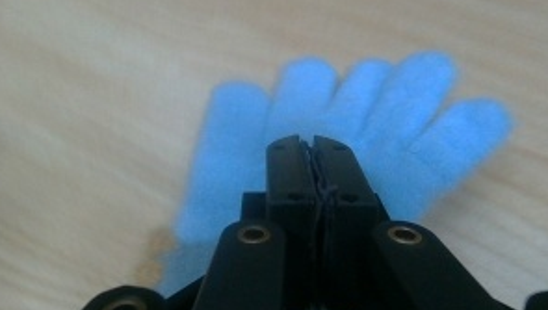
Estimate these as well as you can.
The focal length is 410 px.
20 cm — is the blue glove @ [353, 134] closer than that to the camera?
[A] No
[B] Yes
[B] Yes
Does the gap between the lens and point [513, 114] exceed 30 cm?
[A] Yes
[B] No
[B] No
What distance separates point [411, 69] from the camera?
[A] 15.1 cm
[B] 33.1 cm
[A] 15.1 cm
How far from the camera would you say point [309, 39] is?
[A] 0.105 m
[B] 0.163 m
[B] 0.163 m
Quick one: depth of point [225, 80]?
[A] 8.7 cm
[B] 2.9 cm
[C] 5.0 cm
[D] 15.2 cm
[D] 15.2 cm
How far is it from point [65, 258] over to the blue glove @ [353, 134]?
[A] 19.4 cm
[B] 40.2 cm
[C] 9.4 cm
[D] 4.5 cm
[C] 9.4 cm
